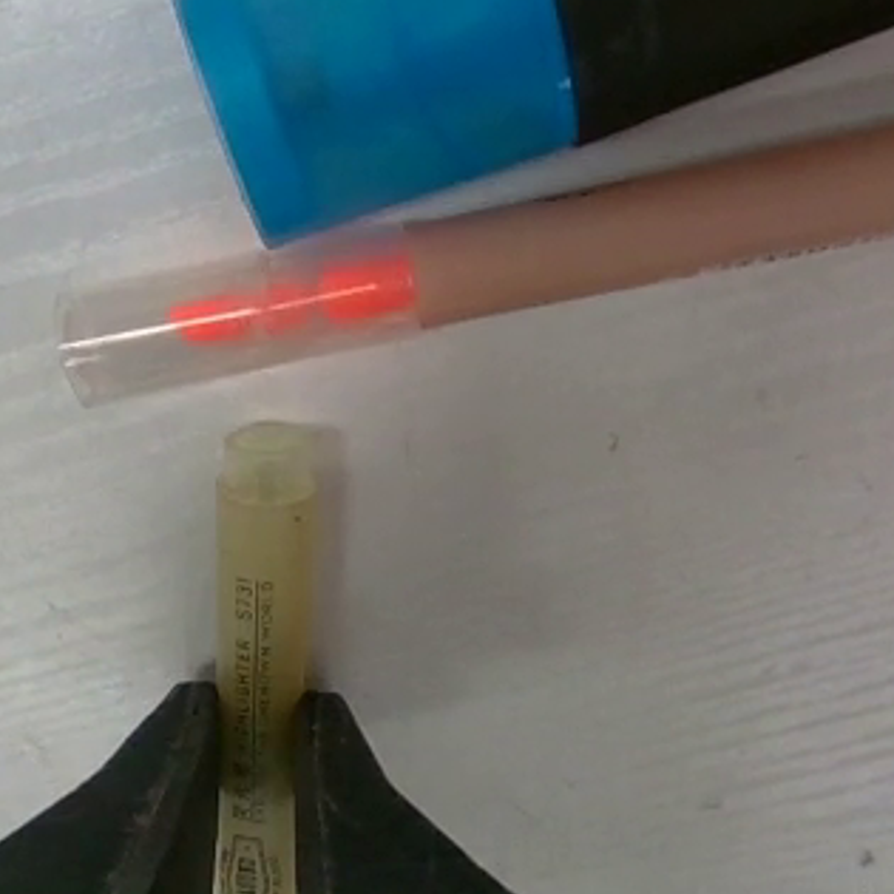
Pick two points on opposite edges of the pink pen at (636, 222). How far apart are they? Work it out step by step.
True size: about 1.1 cm
Opposite edges: (628, 180), (649, 283)
Apparent size = sqrt((649 - 628)^2 + (283 - 180)^2) = 105 px
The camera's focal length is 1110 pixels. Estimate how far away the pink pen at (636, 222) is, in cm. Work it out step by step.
Distance from the camera = focal length * true size / apparent size = 1110 * 1.1 / 105 = 11.6 cm
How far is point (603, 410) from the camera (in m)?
0.129
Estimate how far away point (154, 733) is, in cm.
12.4
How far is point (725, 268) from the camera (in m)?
0.120
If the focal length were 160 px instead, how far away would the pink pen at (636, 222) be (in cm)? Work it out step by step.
Distance from the camera = focal length * true size / apparent size = 160 * 1.1 / 105 = 1.7 cm
